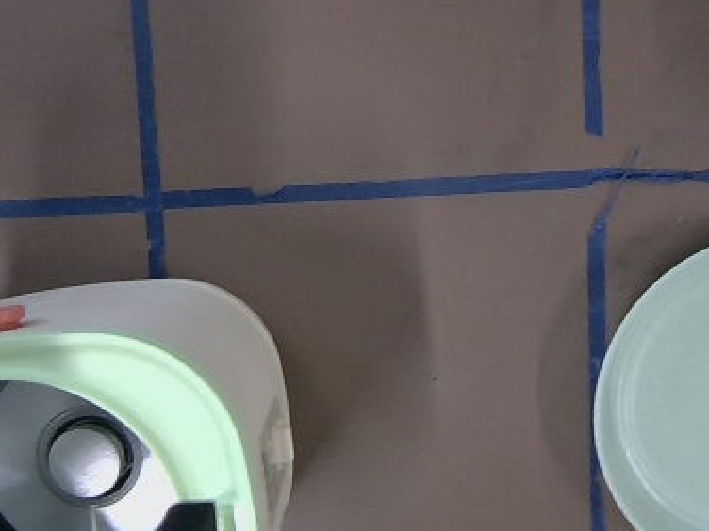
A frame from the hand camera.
* **estimated 3D distance, the surface at (553, 225) to the surface at (242, 32):** 20.0 cm
* **estimated depth of the surface at (127, 19):** 47.1 cm
* **camera range to the surface at (242, 32):** 46.9 cm
* **depth to the surface at (553, 225):** 47.7 cm
